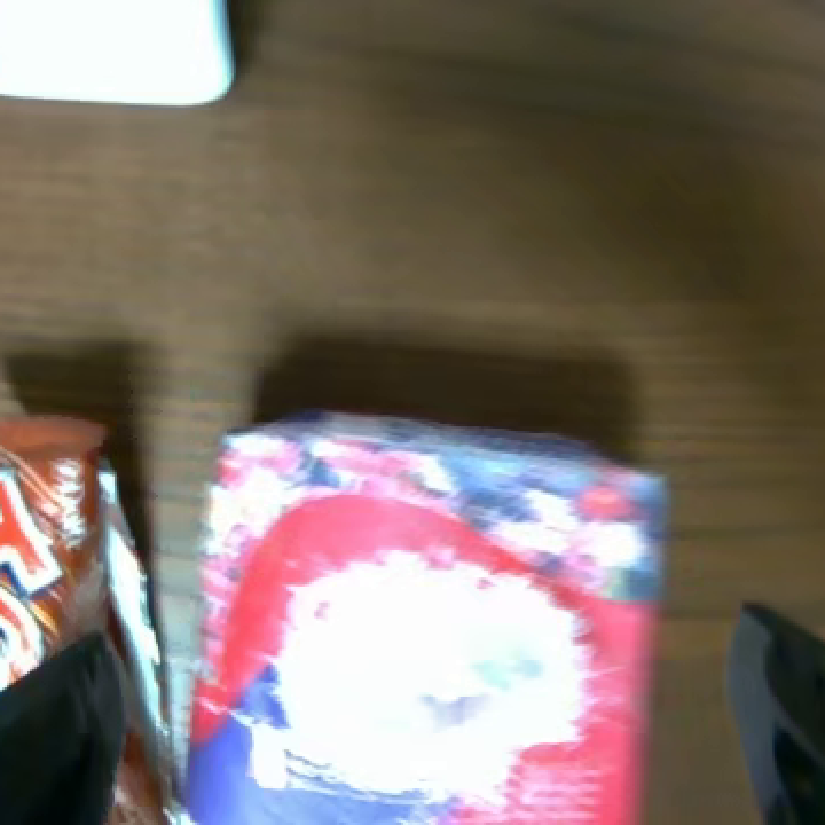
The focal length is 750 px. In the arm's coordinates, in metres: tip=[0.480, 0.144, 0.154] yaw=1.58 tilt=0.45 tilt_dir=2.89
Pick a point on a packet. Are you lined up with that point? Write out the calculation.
Packet: at (434, 553)
Going straight down, the gripper lands at: (357, 542)
Gap right in the picture: about 0.021 m
Gap up in the picture: about -0.003 m
Picture right, in the arm's axes = (cos(yaw), sin(yaw)) = (cos(1.58), sin(1.58)) = (-0.009, 1.000)
Picture up, in the arm's axes = (-sin(yaw), cos(yaw)) = (-1.000, -0.009)
Move = gap right * picture right + gap up * picture up = 0.021 * (-0.009, 1.000) + (-0.003) * (-1.000, -0.009) = (0.003, 0.021) m
New position = tip + move = (0.480, 0.144) + (0.003, 0.021) = (0.483, 0.165) m
Distance to move = sqrt(0.003^2 + 0.021^2) = 0.021 m
Lined up (within 0.02 m)? 0.021 >= 0.02, so no
